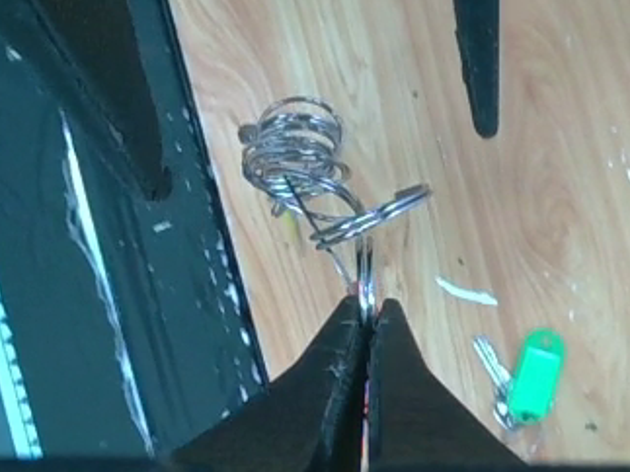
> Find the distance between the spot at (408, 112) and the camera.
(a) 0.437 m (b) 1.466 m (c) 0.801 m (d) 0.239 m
a
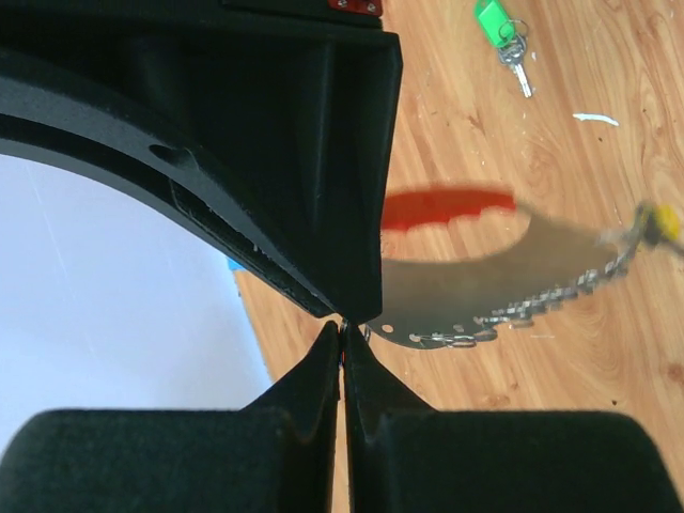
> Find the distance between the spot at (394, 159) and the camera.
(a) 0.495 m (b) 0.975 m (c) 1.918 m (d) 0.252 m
a
